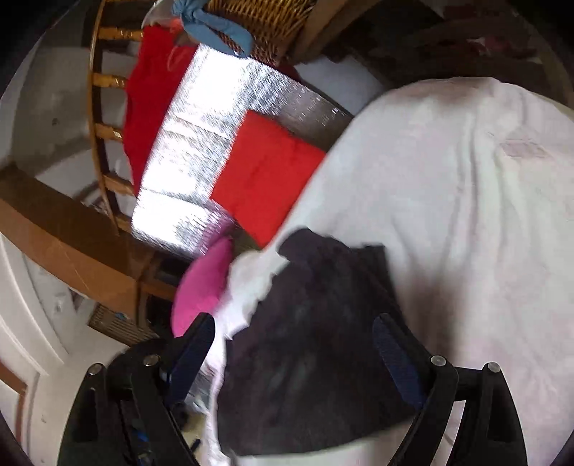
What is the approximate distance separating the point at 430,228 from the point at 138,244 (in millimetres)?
1290

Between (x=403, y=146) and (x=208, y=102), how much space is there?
2.389ft

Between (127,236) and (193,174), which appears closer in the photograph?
(193,174)

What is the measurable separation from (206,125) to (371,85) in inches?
27.01

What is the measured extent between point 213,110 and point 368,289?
83.0 cm

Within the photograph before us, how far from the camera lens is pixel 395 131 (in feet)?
1.047

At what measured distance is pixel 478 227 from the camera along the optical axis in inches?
6.01

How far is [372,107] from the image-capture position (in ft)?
1.402

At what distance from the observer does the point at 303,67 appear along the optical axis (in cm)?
61.2

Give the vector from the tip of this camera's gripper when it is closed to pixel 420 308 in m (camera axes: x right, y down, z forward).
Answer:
(0.128, 0.021, 0.059)

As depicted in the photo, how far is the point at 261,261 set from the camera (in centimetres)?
67.1

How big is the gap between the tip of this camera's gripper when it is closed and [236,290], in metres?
0.559

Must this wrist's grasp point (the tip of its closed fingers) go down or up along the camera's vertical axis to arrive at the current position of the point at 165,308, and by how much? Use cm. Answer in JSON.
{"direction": "down", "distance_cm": 26.2}

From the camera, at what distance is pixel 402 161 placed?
0.929ft

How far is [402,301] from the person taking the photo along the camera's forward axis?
0.211 m

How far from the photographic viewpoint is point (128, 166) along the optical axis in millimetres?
851

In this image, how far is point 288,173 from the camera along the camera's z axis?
680mm

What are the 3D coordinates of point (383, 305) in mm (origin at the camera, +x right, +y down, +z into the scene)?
(91, 54, 200)

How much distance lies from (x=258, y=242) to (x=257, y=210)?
0.376 feet

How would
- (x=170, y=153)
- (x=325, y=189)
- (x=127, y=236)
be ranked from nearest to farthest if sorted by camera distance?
(x=325, y=189), (x=170, y=153), (x=127, y=236)

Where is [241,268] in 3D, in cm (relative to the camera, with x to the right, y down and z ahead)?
(-16.1, 5.7, 70.9)

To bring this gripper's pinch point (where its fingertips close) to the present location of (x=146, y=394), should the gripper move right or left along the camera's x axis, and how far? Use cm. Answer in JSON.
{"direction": "left", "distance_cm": 4.8}

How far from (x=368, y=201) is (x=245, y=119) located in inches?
25.09

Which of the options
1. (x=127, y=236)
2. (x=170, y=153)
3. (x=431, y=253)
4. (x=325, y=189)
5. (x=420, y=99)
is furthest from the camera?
(x=127, y=236)

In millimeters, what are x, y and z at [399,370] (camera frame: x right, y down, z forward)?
(46, 50, 75)

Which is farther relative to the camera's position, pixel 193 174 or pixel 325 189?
pixel 193 174

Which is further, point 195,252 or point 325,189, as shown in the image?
point 195,252
